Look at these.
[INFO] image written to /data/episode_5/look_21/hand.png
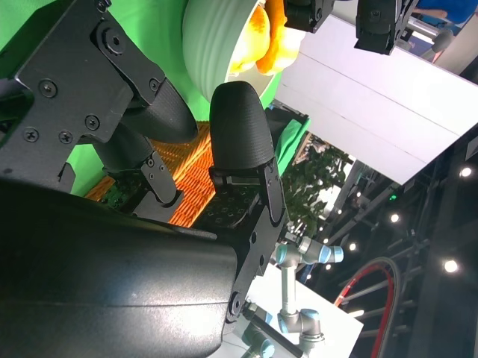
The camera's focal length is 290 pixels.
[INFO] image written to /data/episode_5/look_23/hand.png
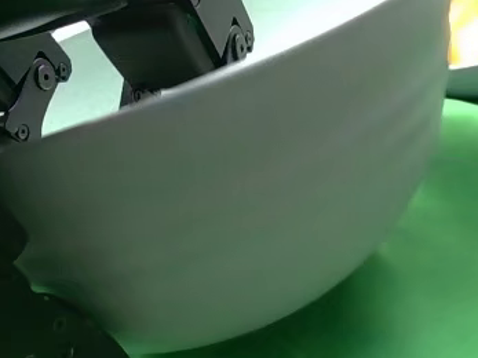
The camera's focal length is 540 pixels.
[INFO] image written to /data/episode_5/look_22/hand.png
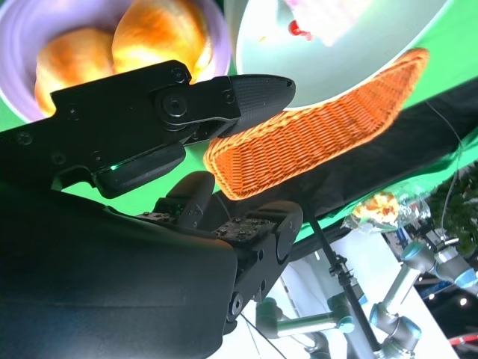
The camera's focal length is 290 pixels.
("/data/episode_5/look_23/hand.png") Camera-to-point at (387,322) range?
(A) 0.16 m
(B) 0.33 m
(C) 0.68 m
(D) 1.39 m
(A)
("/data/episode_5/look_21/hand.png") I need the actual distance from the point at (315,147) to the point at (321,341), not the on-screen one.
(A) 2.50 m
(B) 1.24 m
(A)
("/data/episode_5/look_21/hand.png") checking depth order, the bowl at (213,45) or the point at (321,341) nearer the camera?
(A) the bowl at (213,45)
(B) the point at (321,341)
(A)
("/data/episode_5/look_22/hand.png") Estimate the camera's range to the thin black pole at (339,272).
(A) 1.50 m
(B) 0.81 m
(B)
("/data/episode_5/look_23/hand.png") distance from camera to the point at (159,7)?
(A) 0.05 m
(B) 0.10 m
(B)
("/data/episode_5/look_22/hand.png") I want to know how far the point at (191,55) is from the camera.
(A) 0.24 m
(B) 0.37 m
(A)
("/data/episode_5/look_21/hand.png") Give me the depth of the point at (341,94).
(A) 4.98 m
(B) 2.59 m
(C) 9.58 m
(B)
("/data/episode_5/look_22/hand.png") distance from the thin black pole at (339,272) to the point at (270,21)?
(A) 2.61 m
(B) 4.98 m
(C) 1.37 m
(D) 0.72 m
(D)
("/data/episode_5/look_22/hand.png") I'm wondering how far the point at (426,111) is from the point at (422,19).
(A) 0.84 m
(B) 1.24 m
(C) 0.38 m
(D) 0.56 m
(A)
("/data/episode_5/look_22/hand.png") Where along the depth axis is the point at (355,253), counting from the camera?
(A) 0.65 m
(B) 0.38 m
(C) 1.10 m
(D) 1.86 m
(D)
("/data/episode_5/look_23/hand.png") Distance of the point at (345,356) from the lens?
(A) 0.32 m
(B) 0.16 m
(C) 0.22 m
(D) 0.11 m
(B)
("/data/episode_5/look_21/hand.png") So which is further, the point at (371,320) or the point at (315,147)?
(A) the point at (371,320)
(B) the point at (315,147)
(A)
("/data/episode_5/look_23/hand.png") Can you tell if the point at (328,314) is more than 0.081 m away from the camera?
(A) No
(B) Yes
(B)
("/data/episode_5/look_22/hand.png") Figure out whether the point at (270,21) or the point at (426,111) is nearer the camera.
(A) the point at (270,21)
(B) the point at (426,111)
(A)
